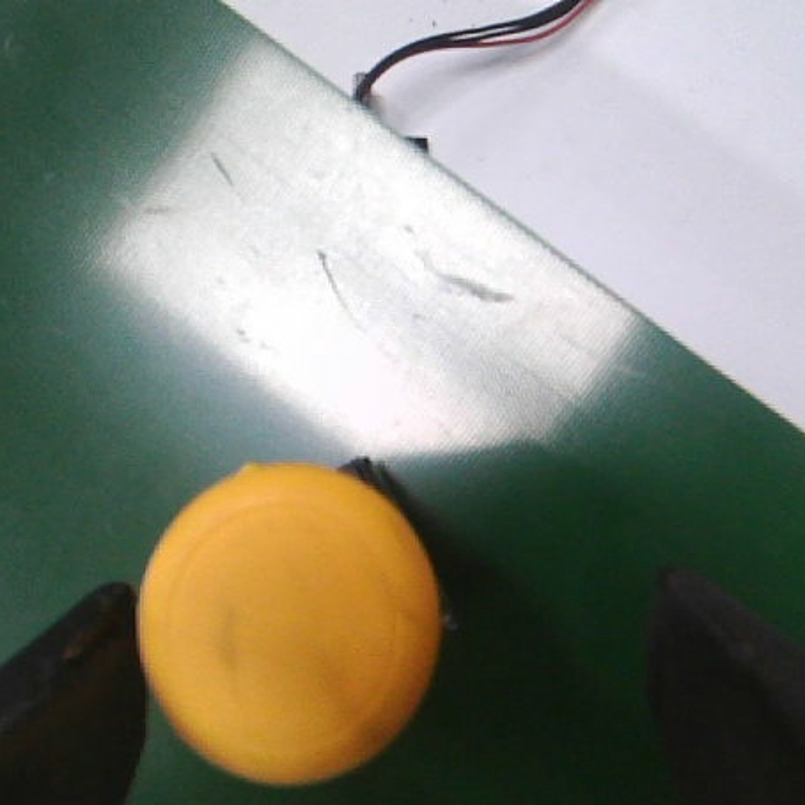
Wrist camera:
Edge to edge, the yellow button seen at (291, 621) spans 3.4 cm.
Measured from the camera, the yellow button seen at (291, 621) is 9.7 cm away.
